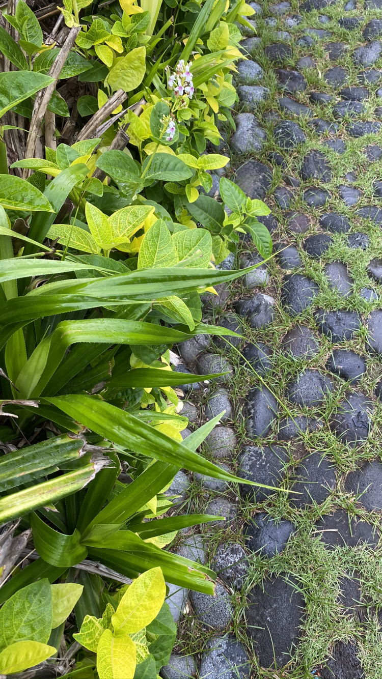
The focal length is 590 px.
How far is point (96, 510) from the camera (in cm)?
108.7
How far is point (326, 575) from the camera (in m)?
1.58
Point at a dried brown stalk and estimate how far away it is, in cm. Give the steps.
Location: (48, 93)
Edge pixels: (23, 175), (75, 26)
Size in the image = √((75 - 23)² + (175 - 26)²) = 158 px
Real size ≈ 32.0 cm
Depth = focal length · real size / size in the image = 590 · 32.0 / 158 = 119.5 cm
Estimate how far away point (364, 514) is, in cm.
167.0
